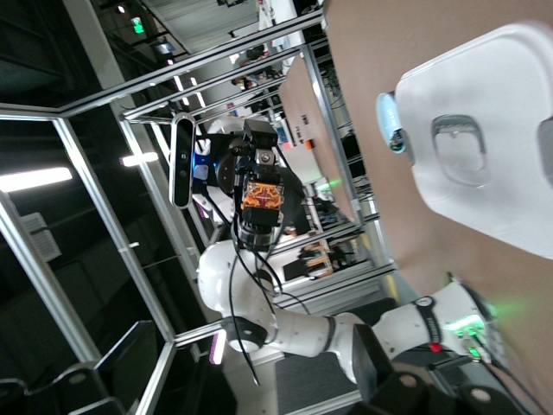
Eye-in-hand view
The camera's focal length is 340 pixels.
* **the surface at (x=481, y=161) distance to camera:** 16 in
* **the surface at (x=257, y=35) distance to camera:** 53 in
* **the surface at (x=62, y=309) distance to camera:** 40 in
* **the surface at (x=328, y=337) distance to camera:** 35 in
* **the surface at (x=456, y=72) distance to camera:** 15 in
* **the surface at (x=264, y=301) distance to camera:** 28 in
